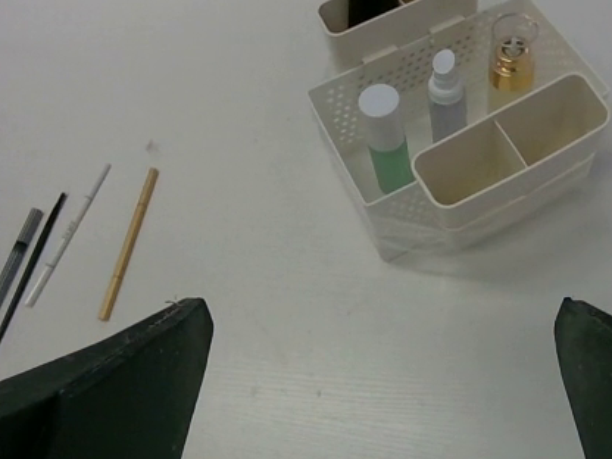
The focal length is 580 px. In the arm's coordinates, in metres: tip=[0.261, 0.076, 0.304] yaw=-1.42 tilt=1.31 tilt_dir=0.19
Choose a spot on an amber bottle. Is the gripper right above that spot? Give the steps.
Amber bottle: at (509, 59)
Spot straight below the gripper: (437, 440)
Error right in the image ~ 0.070 m
Error up in the image ~ 0.262 m
Image right, in the arm's axes = (cos(yaw), sin(yaw)) = (cos(-1.42), sin(-1.42)) = (0.150, -0.989)
Image up, in the arm's axes = (-sin(yaw), cos(yaw)) = (0.989, 0.150)
Move = error right * image right + error up * image up = 0.070 * (0.150, -0.989) + 0.262 * (0.989, 0.150) = (0.270, -0.030) m
Goal = tip + move = (0.261, 0.076) + (0.270, -0.030) = (0.531, 0.046) m
Length of the move = sqrt(0.270**2 + (-0.030)**2) = 0.272 m
Lined up (within 0.02 m)? 0.272 >= 0.02, so no
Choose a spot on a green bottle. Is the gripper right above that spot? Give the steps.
Green bottle: at (386, 152)
Spot straight below the gripper: (437, 440)
Error right in the image ~ -0.028 m
Error up in the image ~ 0.203 m
Image right, in the arm's axes = (cos(yaw), sin(yaw)) = (cos(-1.42), sin(-1.42)) = (0.150, -0.989)
Image up, in the arm's axes = (-sin(yaw), cos(yaw)) = (0.989, 0.150)
Move = error right * image right + error up * image up = -0.028 * (0.150, -0.989) + 0.203 * (0.989, 0.150) = (0.197, 0.058) m
Goal = tip + move = (0.261, 0.076) + (0.197, 0.058) = (0.458, 0.134) m
Length of the move = sqrt(0.197**2 + 0.058**2) = 0.205 m
Lined up (within 0.02 m)? 0.205 >= 0.02, so no
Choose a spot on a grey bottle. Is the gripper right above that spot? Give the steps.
Grey bottle: at (446, 100)
Spot straight below the gripper: (437, 440)
Error right in the image ~ 0.021 m
Error up in the image ~ 0.244 m
Image right, in the arm's axes = (cos(yaw), sin(yaw)) = (cos(-1.42), sin(-1.42)) = (0.150, -0.989)
Image up, in the arm's axes = (-sin(yaw), cos(yaw)) = (0.989, 0.150)
Move = error right * image right + error up * image up = 0.021 * (0.150, -0.989) + 0.244 * (0.989, 0.150) = (0.244, 0.016) m
Goal = tip + move = (0.261, 0.076) + (0.244, 0.016) = (0.505, 0.092) m
Length of the move = sqrt(0.244**2 + 0.016**2) = 0.245 m
Lined up (within 0.02 m)? 0.245 >= 0.02, so no
